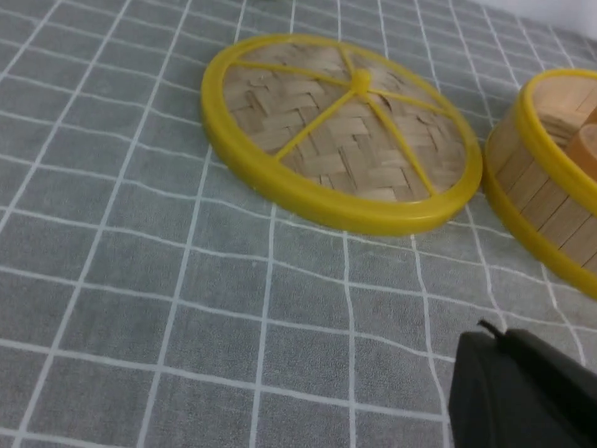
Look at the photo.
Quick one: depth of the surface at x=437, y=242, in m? About 0.381 m from the camera.
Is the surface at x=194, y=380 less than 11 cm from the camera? no
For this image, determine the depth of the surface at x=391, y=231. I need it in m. About 0.367 m from the camera.
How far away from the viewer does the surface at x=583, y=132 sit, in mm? Roughly 407 mm from the viewpoint.
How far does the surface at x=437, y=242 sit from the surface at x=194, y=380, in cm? The distance is about 19.7 cm.
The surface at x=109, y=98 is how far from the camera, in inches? Roughly 14.9 in.
